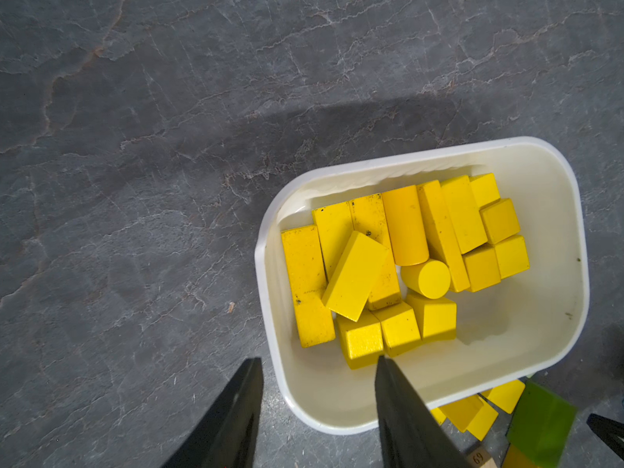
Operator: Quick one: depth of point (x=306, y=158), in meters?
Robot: 0.224
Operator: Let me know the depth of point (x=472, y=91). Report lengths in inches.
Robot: 9.7
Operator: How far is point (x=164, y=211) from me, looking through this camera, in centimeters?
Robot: 20.9
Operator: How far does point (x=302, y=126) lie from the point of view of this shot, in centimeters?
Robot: 22.2
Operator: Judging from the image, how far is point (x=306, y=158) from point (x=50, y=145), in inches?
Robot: 7.5
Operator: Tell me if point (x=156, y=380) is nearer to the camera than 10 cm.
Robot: no
